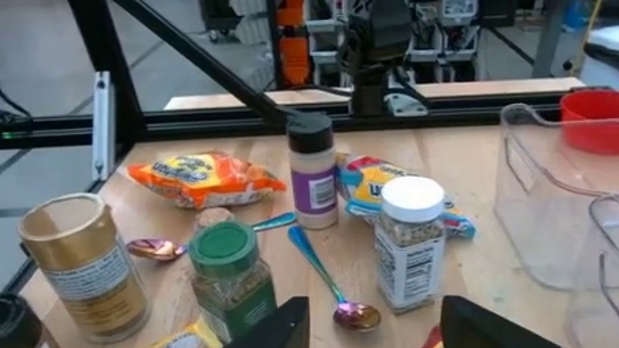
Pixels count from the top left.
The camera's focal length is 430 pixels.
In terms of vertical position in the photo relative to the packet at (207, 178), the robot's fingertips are further down.
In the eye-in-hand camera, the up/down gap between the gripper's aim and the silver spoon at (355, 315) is 121 millimetres down.
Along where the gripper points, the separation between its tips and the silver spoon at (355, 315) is 201 millimetres.
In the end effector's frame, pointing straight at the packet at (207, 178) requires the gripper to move down.
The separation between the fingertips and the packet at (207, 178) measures 379 millimetres.
